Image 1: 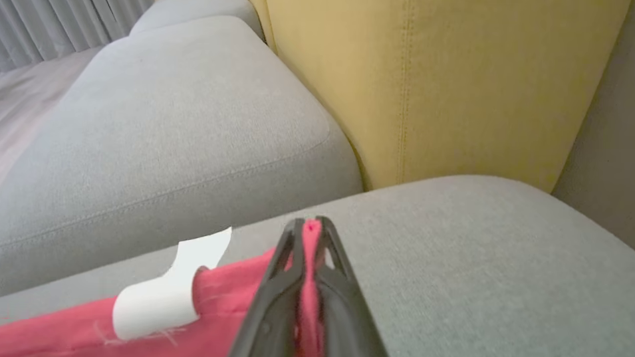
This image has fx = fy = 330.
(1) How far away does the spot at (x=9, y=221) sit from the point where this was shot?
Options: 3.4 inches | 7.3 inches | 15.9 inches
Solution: 15.9 inches
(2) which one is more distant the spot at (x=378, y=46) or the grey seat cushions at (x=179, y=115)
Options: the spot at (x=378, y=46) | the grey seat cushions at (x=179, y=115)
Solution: the grey seat cushions at (x=179, y=115)
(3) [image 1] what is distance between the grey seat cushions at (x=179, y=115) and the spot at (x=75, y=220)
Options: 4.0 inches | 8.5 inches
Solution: 8.5 inches
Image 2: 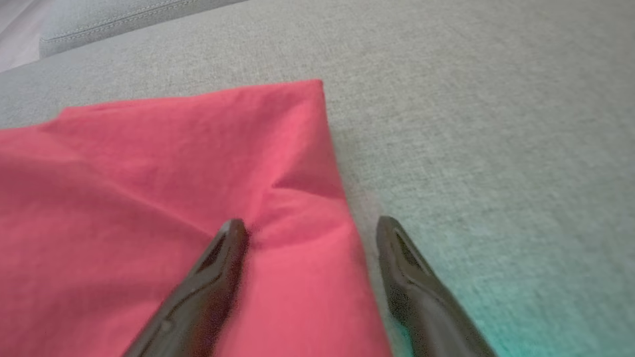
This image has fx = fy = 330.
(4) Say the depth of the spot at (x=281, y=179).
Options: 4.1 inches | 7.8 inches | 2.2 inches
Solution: 4.1 inches
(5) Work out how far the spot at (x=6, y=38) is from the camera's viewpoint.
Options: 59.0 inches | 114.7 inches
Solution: 59.0 inches
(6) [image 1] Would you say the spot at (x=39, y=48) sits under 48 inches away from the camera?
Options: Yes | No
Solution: No
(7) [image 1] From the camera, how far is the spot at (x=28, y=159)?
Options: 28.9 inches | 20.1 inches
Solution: 20.1 inches
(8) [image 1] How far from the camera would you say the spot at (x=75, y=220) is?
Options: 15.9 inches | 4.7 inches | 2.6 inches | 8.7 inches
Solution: 15.9 inches
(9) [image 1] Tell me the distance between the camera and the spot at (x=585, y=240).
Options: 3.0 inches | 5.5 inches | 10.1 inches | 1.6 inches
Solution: 10.1 inches
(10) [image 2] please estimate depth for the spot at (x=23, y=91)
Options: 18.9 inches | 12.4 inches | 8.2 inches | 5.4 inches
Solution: 8.2 inches
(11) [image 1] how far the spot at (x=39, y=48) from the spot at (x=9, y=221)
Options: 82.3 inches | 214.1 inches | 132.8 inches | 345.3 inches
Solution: 132.8 inches
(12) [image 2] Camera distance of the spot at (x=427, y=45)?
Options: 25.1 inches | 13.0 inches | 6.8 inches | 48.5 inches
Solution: 6.8 inches
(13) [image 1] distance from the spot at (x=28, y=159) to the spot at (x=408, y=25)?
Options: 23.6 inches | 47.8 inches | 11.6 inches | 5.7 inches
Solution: 23.6 inches
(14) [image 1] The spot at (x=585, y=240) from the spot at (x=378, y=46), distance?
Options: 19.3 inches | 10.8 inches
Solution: 10.8 inches
